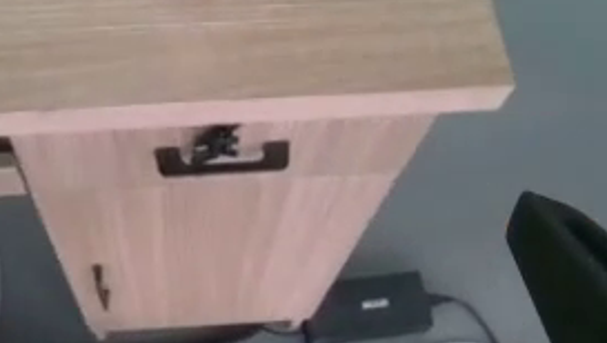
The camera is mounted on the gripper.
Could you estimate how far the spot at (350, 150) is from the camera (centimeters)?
62.6

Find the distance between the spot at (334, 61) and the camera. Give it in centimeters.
52.6

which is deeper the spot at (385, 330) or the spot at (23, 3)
spot at (385, 330)

